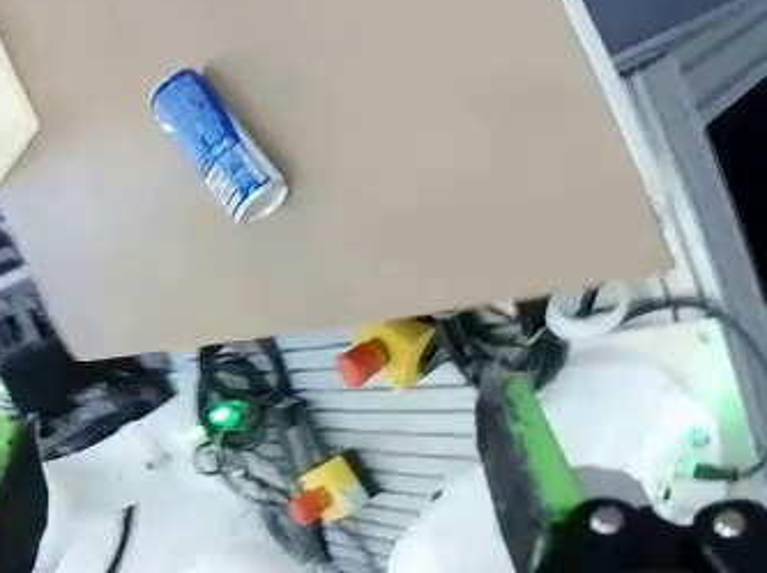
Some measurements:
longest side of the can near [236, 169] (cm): 14
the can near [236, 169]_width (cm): 5
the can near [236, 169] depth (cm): 65
